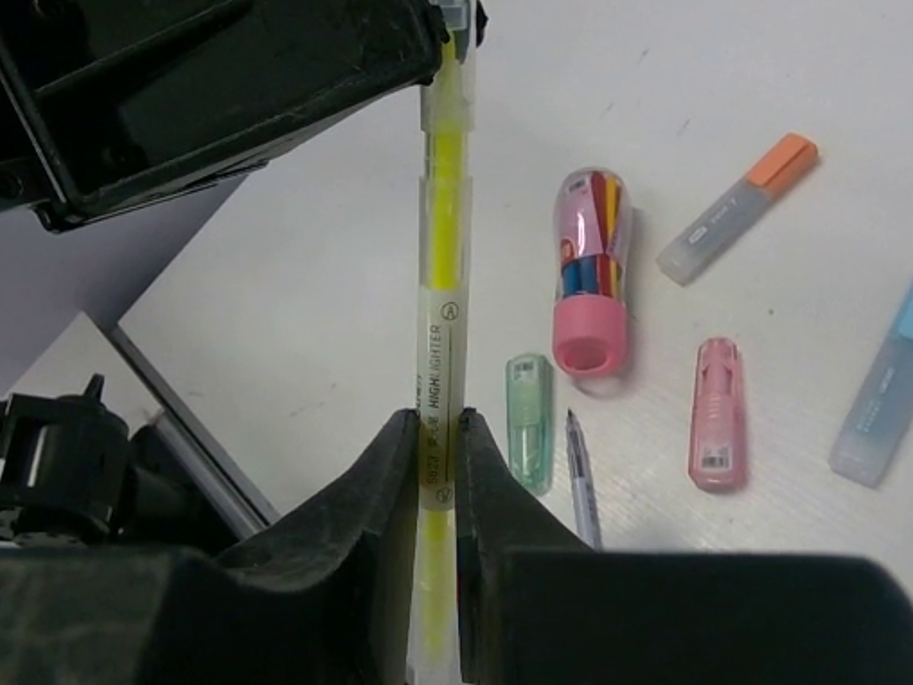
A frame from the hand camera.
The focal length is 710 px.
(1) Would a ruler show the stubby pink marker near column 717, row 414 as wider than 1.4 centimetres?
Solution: Yes
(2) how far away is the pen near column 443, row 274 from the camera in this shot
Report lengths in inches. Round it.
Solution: 5 inches
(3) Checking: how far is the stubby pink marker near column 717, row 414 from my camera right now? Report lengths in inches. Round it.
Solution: 14 inches
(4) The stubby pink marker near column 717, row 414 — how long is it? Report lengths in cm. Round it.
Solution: 9 centimetres
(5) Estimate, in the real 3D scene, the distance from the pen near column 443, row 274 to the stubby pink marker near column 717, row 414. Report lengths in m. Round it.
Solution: 0.28 metres
